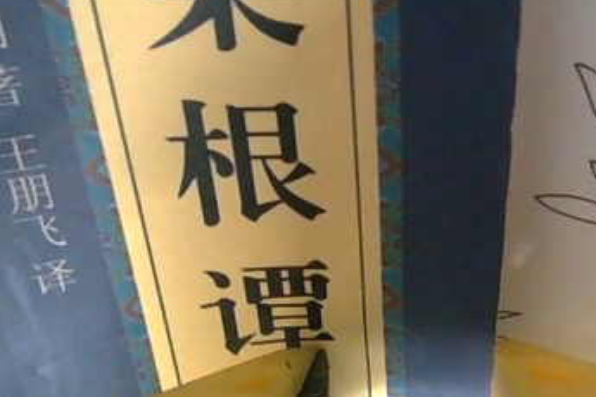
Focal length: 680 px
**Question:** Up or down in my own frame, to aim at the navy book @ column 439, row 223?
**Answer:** Up.

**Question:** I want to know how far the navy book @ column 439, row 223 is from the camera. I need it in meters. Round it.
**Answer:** ~0.08 m.

